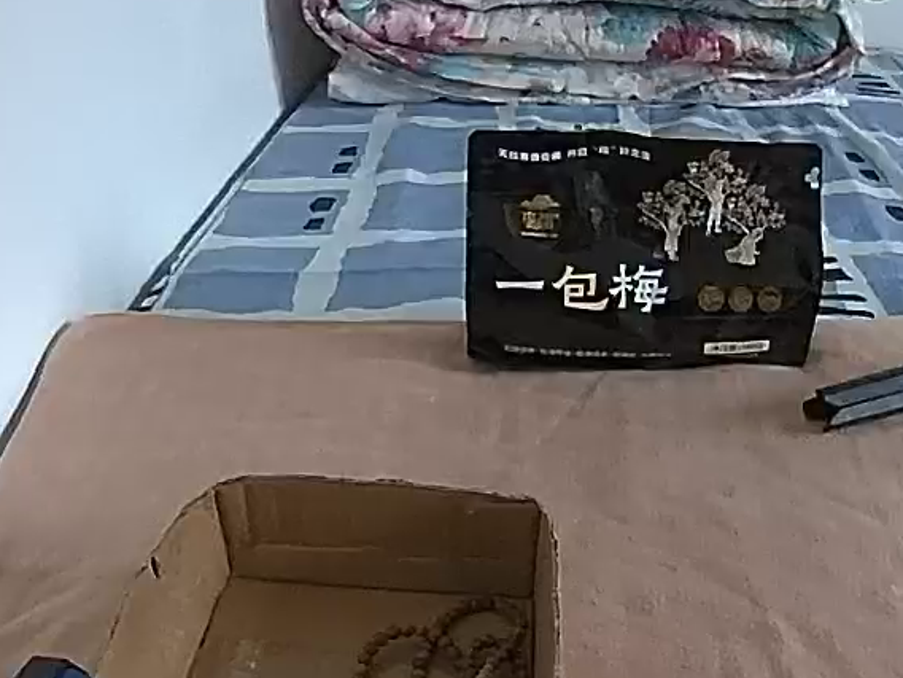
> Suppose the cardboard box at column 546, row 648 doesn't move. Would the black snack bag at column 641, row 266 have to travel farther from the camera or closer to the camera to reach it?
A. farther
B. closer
B.
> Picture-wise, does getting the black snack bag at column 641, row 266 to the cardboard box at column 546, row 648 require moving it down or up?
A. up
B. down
B.
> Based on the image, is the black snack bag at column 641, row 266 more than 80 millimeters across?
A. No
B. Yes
B.
